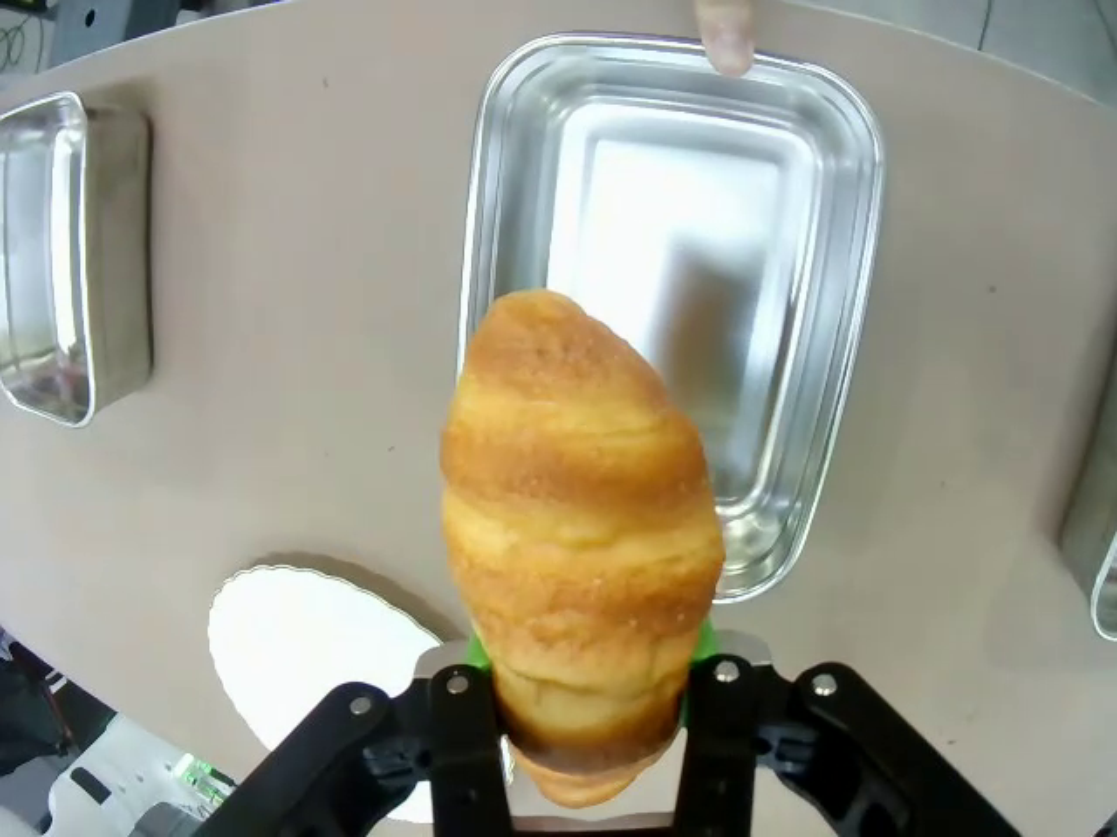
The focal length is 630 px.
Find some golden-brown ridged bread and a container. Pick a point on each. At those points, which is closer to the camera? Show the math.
Golden-brown ridged bread: pixel (580, 518), depth ≈ 9.5 cm
Container: pixel (700, 204), depth ≈ 22.6 cm
Depths: 9.5 < 22.6
Closer: golden-brown ridged bread
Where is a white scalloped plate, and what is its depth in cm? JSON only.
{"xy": [297, 635], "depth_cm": 34.8}
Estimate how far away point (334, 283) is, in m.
0.27
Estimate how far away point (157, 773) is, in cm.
59.4
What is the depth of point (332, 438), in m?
0.30
